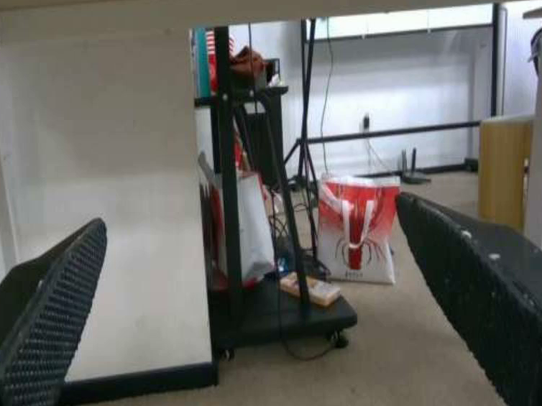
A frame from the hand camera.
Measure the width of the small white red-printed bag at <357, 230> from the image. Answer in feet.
Best guess: 0.9 feet.
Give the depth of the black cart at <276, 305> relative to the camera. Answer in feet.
About 3.6 feet.
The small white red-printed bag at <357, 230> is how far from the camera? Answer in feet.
4.3 feet from the camera.
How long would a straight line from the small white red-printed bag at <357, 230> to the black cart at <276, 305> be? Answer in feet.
It comes to 1.5 feet.
